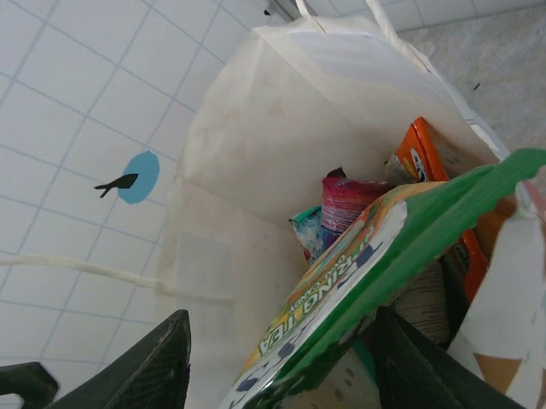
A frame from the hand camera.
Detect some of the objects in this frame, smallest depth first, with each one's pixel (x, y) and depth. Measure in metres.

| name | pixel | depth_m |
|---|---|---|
| pink plastic packet | [344, 198] | 0.215 |
| white paper bag | [303, 100] | 0.243 |
| blue plastic packet | [306, 224] | 0.246 |

